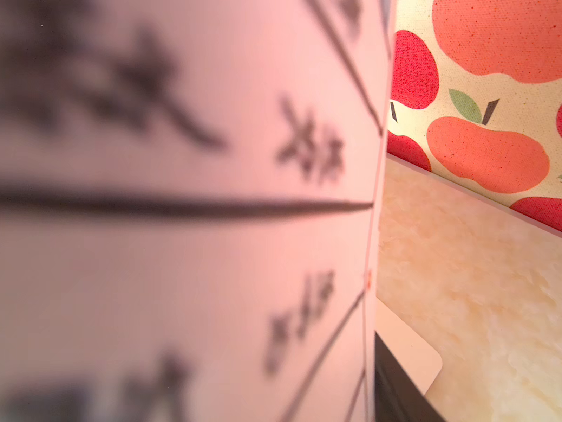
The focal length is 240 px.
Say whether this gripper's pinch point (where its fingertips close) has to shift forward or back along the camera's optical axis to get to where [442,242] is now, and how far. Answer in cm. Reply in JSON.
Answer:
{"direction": "forward", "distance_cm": 31.1}

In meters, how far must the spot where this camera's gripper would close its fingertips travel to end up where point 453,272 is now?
0.401

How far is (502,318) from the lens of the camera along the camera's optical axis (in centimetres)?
32.2

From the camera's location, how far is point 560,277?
12.29 inches

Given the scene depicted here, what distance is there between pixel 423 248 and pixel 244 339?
1.471 feet

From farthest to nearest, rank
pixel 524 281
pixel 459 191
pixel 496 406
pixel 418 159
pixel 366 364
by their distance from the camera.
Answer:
pixel 418 159 > pixel 459 191 > pixel 524 281 > pixel 496 406 > pixel 366 364

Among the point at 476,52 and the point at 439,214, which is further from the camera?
the point at 439,214

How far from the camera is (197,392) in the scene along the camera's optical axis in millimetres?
58

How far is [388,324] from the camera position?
0.378 metres

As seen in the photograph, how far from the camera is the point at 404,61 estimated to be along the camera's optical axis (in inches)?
15.45

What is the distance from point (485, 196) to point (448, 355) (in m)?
0.297

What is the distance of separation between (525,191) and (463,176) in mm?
100

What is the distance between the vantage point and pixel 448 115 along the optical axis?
0.393 meters

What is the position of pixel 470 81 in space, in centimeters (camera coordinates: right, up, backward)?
(28.6, 18.2, -32.8)

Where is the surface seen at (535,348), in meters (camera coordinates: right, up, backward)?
(0.340, -0.171, -0.294)

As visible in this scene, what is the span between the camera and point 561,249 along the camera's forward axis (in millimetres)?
325

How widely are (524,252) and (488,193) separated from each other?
5.04 inches

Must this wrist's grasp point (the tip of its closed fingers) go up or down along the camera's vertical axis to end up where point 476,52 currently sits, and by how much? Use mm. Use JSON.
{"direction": "up", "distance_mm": 253}

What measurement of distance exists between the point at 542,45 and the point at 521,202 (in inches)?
9.93

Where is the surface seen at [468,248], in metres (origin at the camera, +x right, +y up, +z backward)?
(0.322, -0.059, -0.383)

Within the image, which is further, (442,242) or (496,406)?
(442,242)

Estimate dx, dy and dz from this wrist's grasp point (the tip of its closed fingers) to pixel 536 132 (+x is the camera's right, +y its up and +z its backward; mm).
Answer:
(354, 151, -207)

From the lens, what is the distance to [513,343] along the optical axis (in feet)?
1.003

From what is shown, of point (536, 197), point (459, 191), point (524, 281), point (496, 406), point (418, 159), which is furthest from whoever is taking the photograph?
point (418, 159)

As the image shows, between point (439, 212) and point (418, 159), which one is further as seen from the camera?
point (418, 159)

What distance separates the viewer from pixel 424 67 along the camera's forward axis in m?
0.372

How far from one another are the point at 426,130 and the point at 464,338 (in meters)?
0.348
